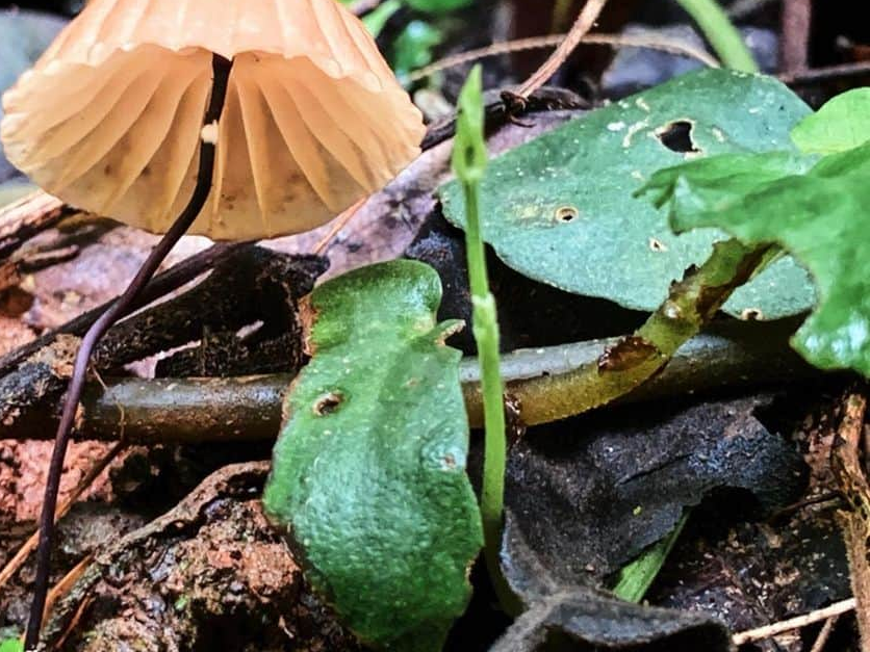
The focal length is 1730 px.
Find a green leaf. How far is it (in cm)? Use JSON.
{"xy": [381, 462], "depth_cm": 9.7}
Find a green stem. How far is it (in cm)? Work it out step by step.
Position in the image: (482, 312)
Edge pixels: (474, 68), (499, 585)
Span in pixels = √((499 - 474)² + (585 - 68)²) = 518 px
Real span ≈ 2.7 cm
Depth = focal length · real span / span in pixels = 1730 · 2.7 / 518 = 9.0 cm
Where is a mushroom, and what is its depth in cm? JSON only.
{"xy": [197, 136], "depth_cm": 12.7}
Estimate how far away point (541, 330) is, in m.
0.115
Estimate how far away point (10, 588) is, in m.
0.116
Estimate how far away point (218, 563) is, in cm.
11.0
